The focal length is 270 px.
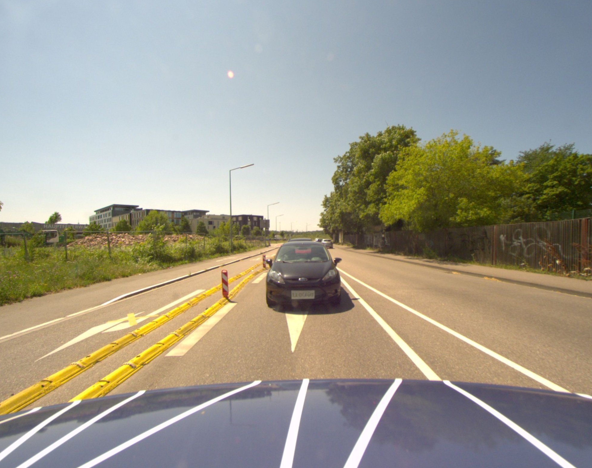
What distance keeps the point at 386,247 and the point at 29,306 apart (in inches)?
1005

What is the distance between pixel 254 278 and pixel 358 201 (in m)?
20.9

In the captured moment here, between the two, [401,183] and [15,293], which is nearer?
[15,293]

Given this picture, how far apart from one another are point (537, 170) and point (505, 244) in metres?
56.4

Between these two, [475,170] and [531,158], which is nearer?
[475,170]

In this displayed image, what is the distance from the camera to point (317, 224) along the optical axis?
6919cm

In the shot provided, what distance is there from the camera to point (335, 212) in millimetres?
40582

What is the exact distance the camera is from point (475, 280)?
35.3 feet

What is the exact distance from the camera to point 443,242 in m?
17.5

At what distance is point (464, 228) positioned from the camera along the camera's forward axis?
1549cm

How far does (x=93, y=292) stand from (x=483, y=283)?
530 inches

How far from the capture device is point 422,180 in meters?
16.5

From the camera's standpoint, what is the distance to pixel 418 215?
17593 millimetres

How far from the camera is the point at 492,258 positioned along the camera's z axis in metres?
13.3

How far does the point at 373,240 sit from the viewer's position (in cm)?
3183

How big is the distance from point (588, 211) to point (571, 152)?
1346 cm

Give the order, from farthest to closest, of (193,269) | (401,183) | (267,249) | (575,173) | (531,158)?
(531,158)
(575,173)
(267,249)
(401,183)
(193,269)

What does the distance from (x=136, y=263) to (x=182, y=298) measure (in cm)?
841

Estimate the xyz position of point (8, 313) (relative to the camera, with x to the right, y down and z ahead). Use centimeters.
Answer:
(-673, 187, 666)

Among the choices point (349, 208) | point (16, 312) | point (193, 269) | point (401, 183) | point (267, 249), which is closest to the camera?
point (16, 312)

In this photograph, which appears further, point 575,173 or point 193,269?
point 575,173

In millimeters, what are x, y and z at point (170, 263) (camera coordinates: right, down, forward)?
(-7297, 1749, 16268)

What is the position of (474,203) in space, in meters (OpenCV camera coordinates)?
(11.38, -1.94, 17.02)
